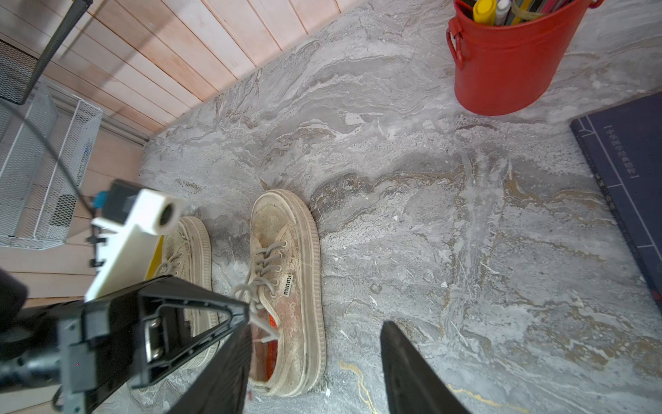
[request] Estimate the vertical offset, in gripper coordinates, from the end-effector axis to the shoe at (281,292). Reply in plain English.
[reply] The gripper's vertical error to the shoe at (281,292), expressed in its own frame, is 125 mm down.
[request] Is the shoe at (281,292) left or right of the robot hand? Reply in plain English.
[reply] To line up with the shoe at (281,292), the gripper must shift left.
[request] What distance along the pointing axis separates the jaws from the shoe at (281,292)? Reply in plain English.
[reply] The fingertips would draw level with the shoe at (281,292) after a forward move of 142 mm.
